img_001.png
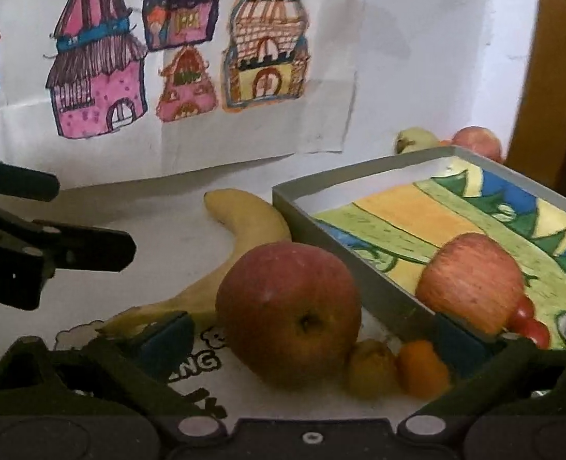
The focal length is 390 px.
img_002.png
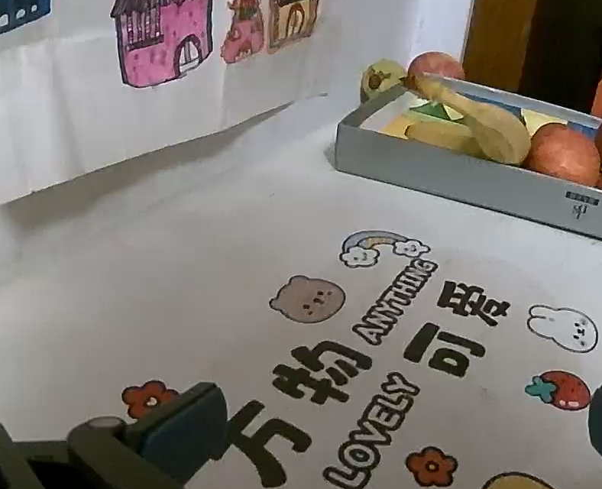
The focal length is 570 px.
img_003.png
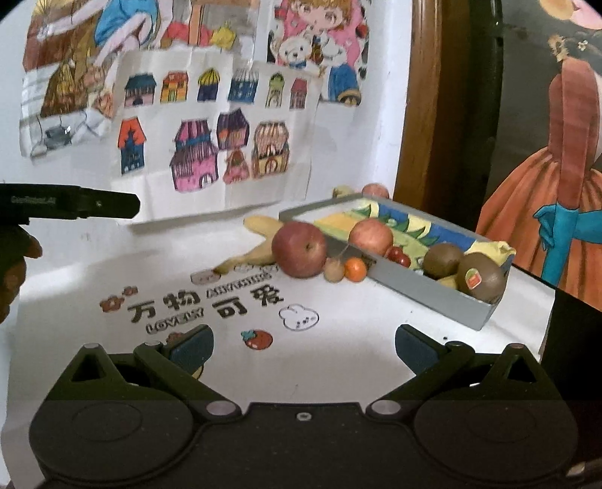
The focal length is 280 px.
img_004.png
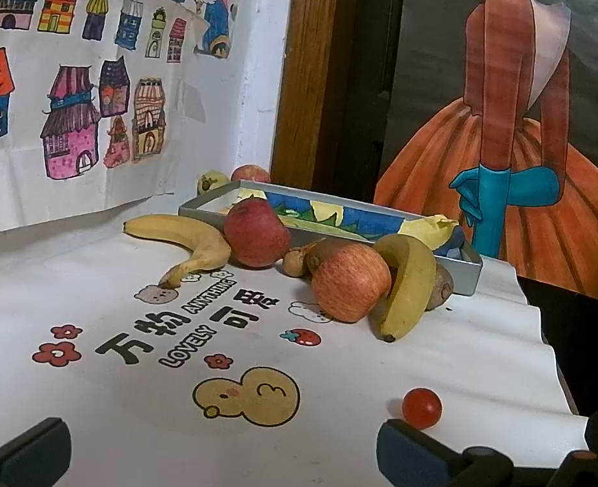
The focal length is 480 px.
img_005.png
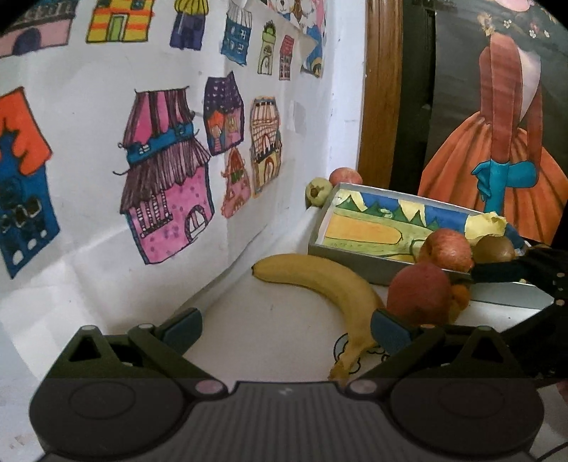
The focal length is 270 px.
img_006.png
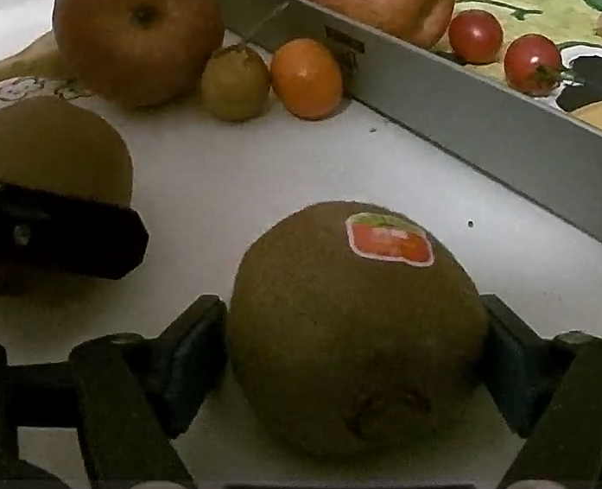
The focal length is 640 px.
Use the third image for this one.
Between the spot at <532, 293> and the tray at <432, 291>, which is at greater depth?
spot at <532, 293>
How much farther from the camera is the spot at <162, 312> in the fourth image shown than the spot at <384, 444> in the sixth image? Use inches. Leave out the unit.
10
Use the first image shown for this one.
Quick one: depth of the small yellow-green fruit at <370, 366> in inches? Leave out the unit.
7
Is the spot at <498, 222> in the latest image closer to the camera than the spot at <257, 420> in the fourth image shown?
Yes.
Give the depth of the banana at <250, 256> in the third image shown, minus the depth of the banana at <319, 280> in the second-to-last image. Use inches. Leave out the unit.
4
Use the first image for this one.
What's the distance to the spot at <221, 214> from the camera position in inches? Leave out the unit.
12
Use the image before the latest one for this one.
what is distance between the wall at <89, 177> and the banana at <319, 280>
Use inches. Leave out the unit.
8
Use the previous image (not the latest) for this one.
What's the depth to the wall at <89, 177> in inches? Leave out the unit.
4
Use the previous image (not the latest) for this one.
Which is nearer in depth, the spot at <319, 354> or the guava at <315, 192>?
spot at <319, 354>
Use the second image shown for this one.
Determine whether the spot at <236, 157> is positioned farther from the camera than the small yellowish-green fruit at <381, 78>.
No.
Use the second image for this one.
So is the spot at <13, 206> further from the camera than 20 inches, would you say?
No.
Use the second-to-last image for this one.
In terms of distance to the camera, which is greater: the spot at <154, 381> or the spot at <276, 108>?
spot at <276, 108>
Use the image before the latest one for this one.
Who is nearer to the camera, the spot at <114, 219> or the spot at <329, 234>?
spot at <114, 219>
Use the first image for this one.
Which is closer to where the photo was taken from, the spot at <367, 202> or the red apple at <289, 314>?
red apple at <289, 314>
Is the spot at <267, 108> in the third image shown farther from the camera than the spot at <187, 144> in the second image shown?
Yes.
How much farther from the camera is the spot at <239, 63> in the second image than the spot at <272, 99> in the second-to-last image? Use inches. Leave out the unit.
4
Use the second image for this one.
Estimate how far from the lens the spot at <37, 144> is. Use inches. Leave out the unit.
10
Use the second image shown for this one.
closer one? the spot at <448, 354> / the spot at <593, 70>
spot at <448, 354>
